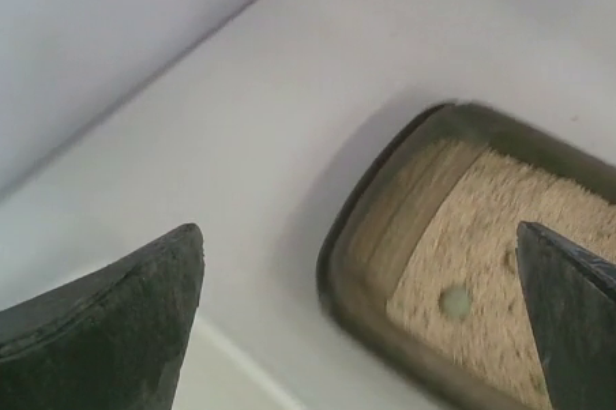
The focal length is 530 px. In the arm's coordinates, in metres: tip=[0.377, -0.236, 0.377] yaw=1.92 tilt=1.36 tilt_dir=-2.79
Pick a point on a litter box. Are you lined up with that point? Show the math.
Litter box: at (385, 217)
Going straight down, the gripper lands at: (361, 381)
Error right in the image ≈ 0.022 m
Error up in the image ≈ 0.136 m
Image right, in the arm's axes = (cos(yaw), sin(yaw)) = (cos(1.92), sin(1.92)) = (-0.342, 0.940)
Image up, in the arm's axes = (-sin(yaw), cos(yaw)) = (-0.940, -0.342)
Move = error right · image right + error up · image up = 0.022 · (-0.342, 0.940) + 0.136 · (-0.940, -0.342) = (-0.135, -0.026) m
Target = tip + move = (0.377, -0.236) + (-0.135, -0.026) = (0.242, -0.262) m
Distance to move = √((-0.135)² + (-0.026)²) = 0.137 m
Lined up (within 0.02 m)? 0.137 ≥ 0.02, so no
